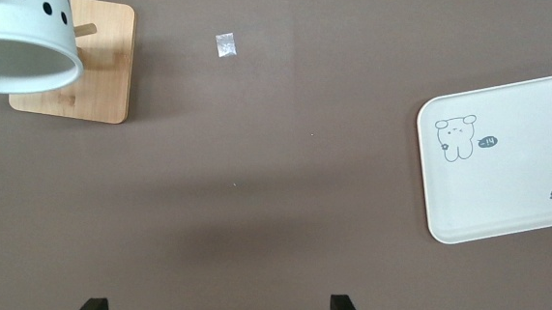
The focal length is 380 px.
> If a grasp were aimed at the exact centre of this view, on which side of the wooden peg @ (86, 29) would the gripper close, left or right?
Right.
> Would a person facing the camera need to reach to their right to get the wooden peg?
Yes.
